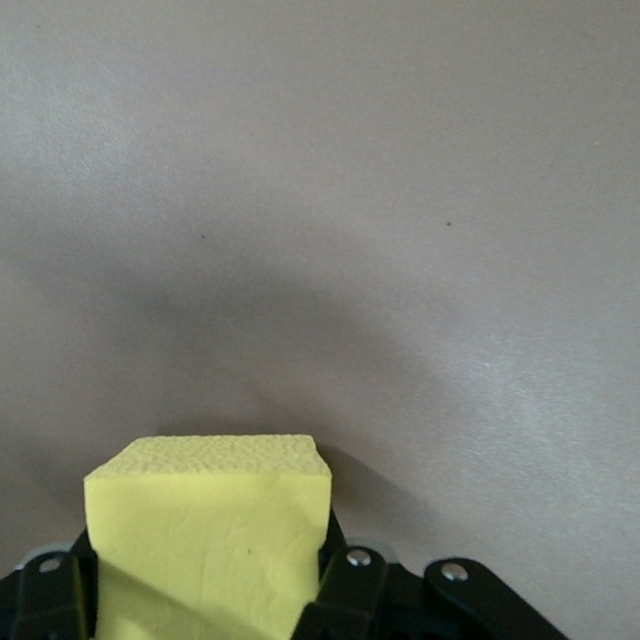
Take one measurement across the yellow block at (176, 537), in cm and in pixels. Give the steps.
Actual size ~ 5.7 cm
Edge pixels: (90, 537), (324, 537)
Size in pixels = 324 - 90 = 234 px
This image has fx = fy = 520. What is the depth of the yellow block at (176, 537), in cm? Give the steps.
Distance from the camera = focal length * actual size / size in pixels = 520 * 5.7 / 234 = 12.7 cm
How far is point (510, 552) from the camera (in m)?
0.173
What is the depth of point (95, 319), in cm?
20.6
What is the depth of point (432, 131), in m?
0.184
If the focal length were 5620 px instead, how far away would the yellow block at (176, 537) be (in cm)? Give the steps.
Distance from the camera = focal length * actual size / size in pixels = 5620 * 5.7 / 234 = 136.9 cm
